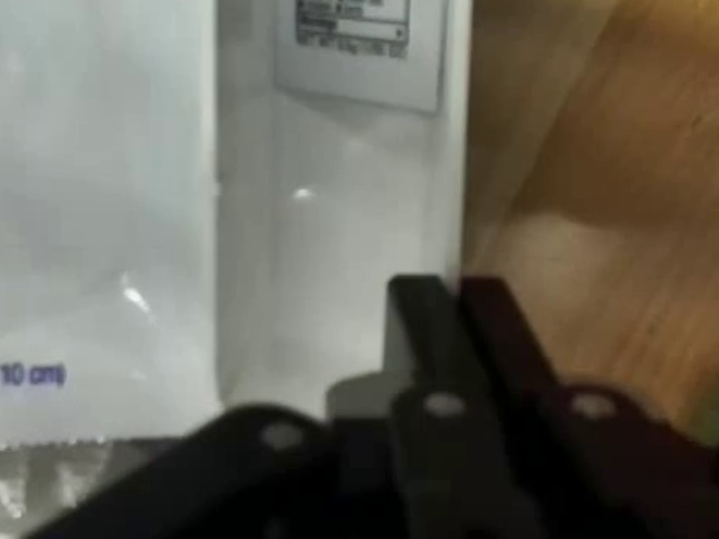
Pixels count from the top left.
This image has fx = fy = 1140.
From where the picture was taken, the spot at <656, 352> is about 210 mm away.
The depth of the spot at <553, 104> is 196 mm.
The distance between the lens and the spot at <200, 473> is 112 mm.
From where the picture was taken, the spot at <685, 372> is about 211 mm away.
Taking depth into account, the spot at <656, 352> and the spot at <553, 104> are 49 mm apart.
